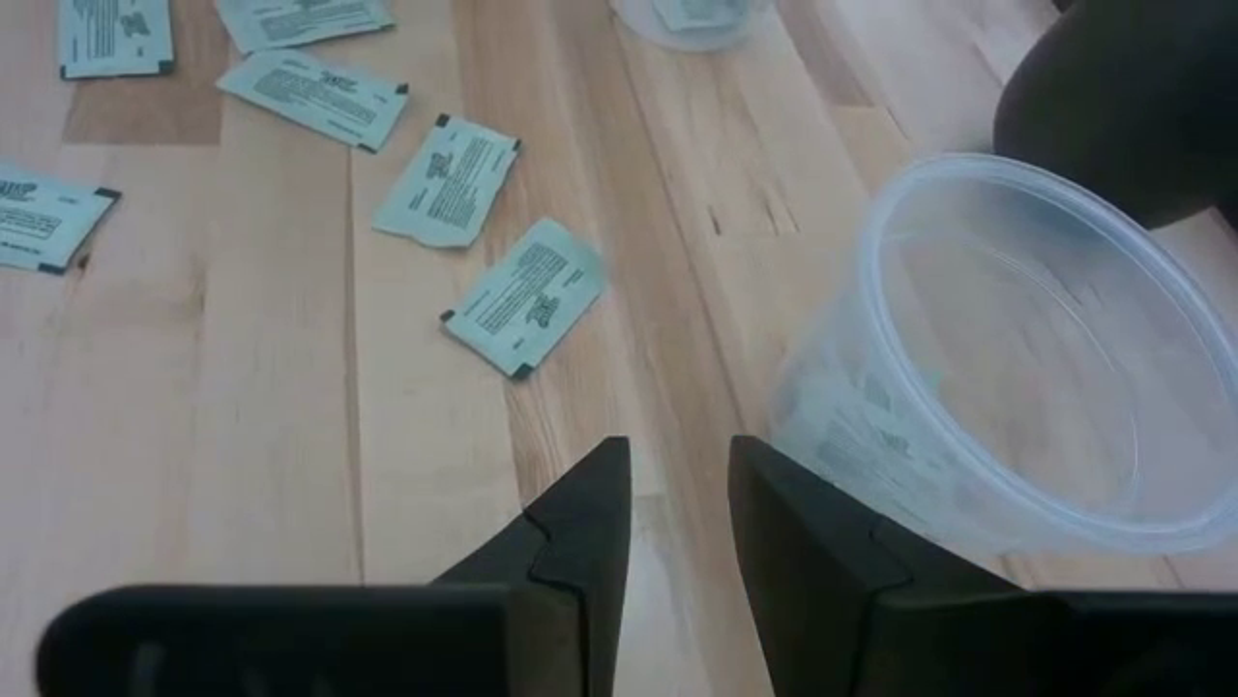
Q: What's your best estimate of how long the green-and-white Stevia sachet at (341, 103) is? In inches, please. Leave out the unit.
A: 2.5
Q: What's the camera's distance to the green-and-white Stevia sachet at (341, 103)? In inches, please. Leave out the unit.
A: 9.5
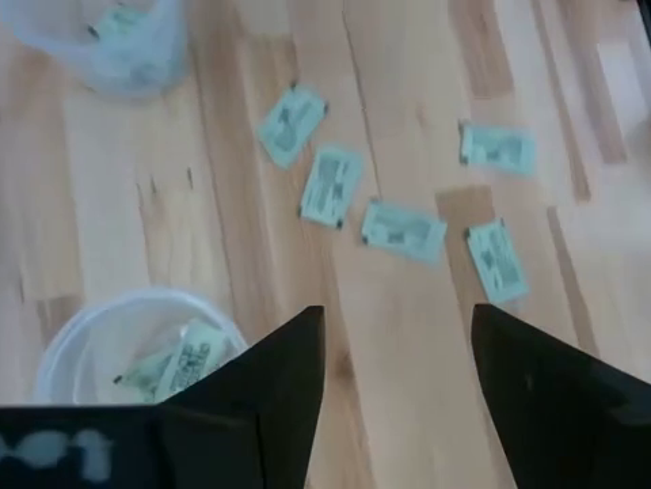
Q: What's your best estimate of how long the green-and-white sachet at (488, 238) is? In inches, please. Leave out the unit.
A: 2.4
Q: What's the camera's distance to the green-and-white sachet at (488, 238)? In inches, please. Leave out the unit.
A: 13.7
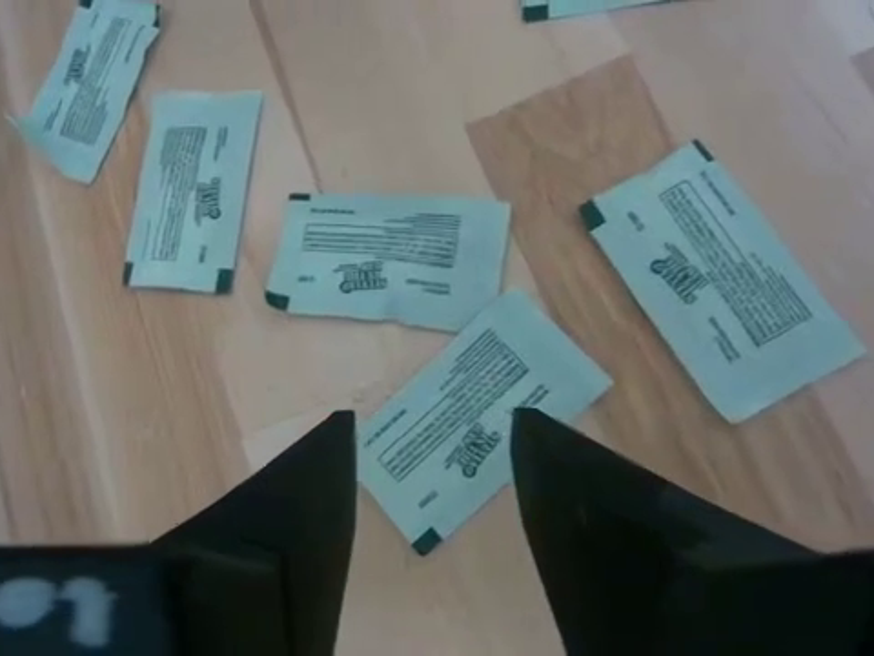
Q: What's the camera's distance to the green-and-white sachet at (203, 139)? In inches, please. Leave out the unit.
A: 7.0
